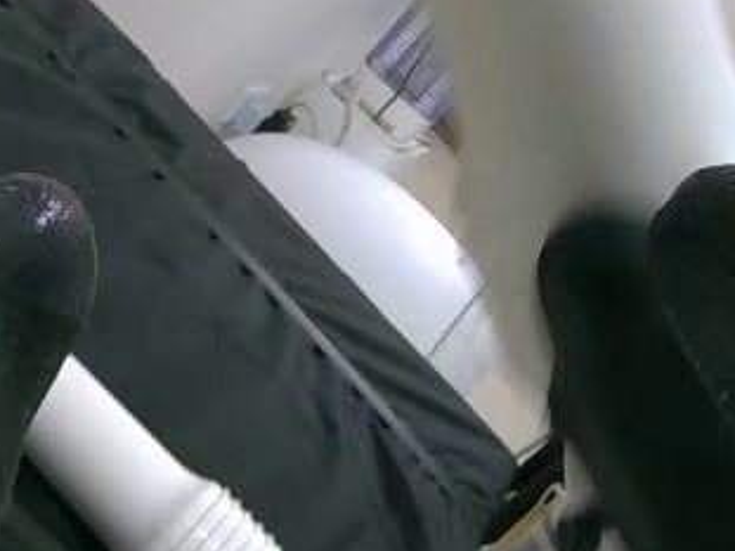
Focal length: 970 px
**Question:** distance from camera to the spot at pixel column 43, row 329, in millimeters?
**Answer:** roughly 87 millimeters

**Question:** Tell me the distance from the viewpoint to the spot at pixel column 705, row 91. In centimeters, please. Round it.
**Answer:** roughly 12 centimeters

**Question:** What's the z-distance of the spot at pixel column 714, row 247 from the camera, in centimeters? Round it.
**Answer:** roughly 9 centimeters

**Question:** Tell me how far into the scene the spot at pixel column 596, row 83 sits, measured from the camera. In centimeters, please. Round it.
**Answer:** roughly 12 centimeters

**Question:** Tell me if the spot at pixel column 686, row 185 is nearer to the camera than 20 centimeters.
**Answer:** yes

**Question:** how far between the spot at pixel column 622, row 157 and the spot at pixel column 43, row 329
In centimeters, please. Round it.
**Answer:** roughly 7 centimeters

